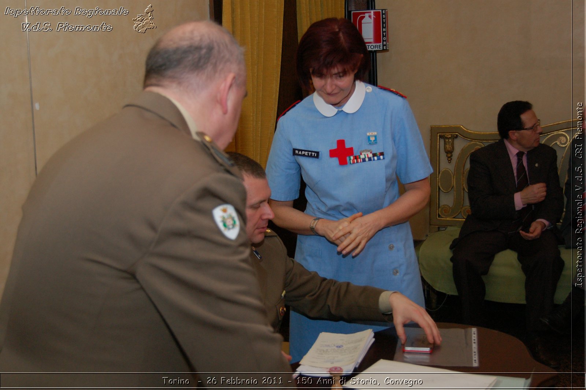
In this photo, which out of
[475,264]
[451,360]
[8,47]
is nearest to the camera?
[451,360]

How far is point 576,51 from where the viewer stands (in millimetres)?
4184

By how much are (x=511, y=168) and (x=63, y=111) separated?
302 cm

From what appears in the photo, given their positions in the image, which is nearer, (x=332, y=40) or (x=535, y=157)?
(x=332, y=40)

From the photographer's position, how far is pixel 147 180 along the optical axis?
0.82 meters

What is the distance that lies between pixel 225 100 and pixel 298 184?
3.70 ft

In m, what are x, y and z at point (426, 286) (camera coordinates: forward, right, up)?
(4.05, 1.04, -0.71)

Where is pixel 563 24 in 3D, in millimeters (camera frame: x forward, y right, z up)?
(4215, 2198, 1388)

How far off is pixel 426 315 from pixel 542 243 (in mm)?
2316

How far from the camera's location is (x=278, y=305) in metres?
1.71

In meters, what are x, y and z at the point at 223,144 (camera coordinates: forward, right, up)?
(1.01, -0.14, 0.10)

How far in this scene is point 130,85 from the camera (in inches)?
90.8

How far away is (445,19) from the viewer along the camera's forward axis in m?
4.61

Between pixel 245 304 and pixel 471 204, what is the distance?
323cm

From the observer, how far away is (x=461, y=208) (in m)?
4.42

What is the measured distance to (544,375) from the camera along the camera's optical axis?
1277mm

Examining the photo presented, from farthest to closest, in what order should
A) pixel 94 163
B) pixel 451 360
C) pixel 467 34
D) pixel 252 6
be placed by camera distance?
pixel 467 34 → pixel 252 6 → pixel 451 360 → pixel 94 163

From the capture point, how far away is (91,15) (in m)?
2.05

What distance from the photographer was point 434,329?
150cm

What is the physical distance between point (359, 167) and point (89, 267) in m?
1.23

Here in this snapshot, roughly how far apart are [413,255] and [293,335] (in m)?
0.55

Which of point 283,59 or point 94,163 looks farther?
point 283,59

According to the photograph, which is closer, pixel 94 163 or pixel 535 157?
pixel 94 163
